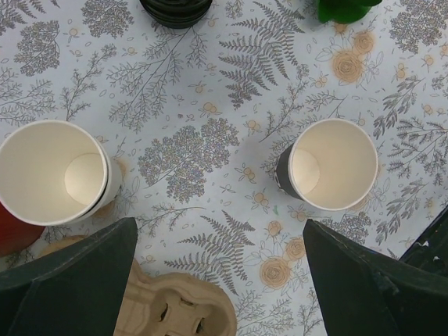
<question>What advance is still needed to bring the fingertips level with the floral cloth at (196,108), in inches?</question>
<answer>Roughly 10 inches.</answer>
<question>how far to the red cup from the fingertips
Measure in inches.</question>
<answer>My estimate: 10 inches.</answer>
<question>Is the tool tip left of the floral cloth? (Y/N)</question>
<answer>N</answer>
